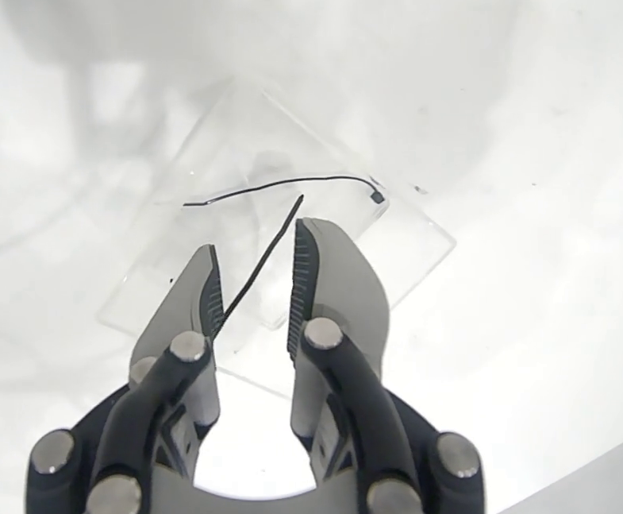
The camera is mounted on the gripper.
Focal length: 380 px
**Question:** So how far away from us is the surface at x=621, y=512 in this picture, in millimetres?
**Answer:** Approx. 3061 millimetres.

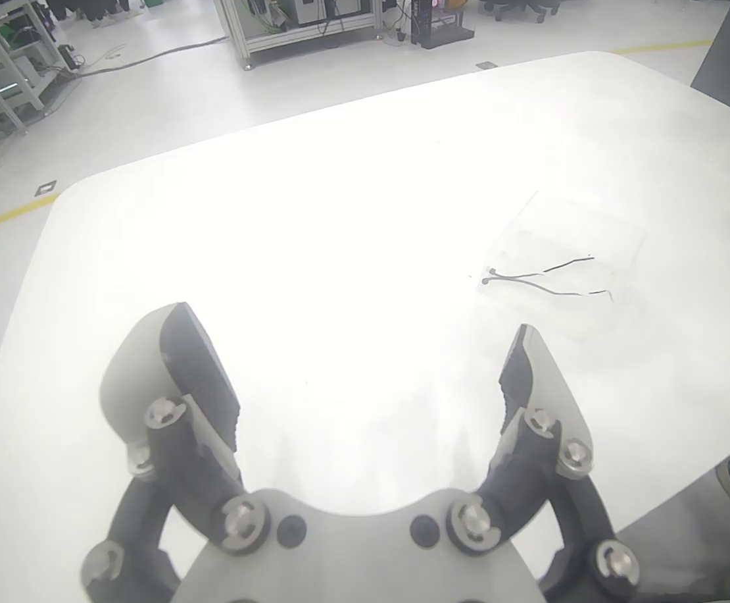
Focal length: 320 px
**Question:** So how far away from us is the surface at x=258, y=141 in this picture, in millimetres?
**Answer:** Approx. 458 millimetres.

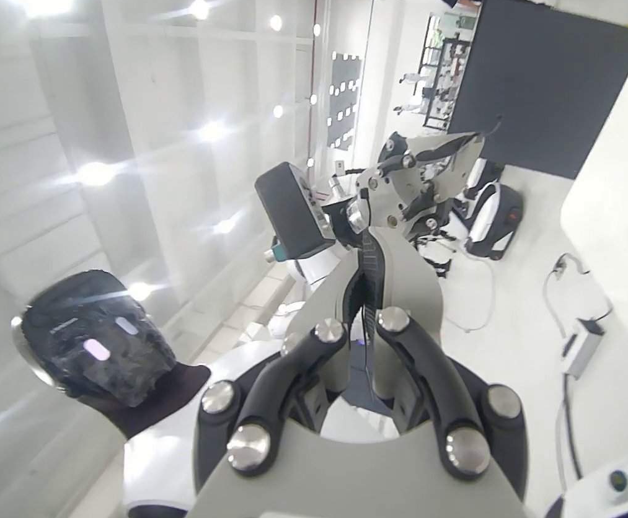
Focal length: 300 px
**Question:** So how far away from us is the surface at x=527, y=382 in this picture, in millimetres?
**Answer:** Approx. 1653 millimetres.

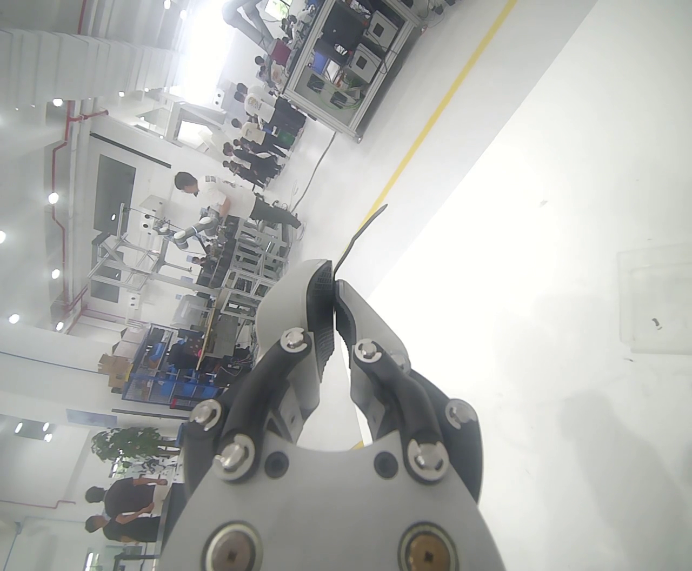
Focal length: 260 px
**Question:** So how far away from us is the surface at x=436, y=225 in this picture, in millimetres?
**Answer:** Approx. 539 millimetres.

